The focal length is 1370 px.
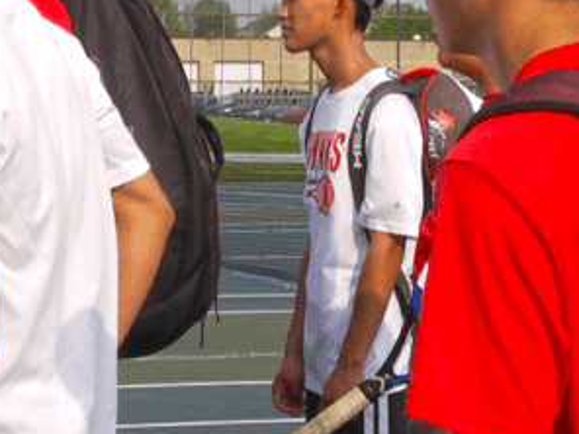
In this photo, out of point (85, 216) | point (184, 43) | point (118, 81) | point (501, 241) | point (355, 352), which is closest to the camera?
point (501, 241)

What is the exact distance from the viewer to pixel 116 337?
2.38m

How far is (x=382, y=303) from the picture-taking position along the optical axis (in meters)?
3.71

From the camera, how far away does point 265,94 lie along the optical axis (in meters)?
44.8

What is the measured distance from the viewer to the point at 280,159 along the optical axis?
1254 inches

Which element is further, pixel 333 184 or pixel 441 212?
pixel 333 184

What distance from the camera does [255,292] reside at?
12149 millimetres

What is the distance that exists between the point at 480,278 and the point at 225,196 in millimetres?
21817

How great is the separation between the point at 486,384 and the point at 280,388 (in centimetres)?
281

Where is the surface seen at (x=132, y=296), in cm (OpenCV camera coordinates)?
(-29, 15, 250)

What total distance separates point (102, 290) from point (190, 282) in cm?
61

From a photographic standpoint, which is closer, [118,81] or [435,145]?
[118,81]

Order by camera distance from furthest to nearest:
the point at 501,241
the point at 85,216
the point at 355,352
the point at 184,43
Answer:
the point at 184,43, the point at 355,352, the point at 85,216, the point at 501,241

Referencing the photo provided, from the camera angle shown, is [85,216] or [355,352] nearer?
[85,216]

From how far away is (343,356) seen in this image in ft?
12.2

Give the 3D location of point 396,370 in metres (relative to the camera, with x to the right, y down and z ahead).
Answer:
(0.28, 0.41, 3.74)

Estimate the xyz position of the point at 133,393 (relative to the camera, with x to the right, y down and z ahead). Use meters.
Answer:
(-0.89, 1.02, 7.86)

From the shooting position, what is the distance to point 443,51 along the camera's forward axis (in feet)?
6.88

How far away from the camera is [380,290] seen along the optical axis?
3.71 m

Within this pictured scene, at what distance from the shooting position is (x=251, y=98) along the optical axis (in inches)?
1712

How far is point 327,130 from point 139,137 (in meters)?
1.33

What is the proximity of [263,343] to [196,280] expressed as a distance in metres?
6.90

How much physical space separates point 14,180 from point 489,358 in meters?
0.85
